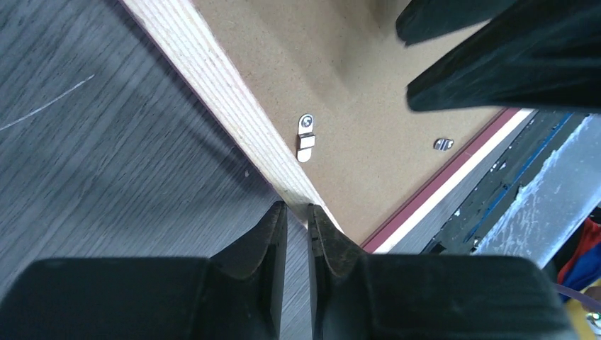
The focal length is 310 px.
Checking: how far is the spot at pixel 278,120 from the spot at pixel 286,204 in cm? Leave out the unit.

3.9

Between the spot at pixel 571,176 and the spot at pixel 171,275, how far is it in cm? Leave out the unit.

58.8

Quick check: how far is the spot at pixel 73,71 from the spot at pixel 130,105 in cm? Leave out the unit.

1.9

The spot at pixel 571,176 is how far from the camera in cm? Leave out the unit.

44.8

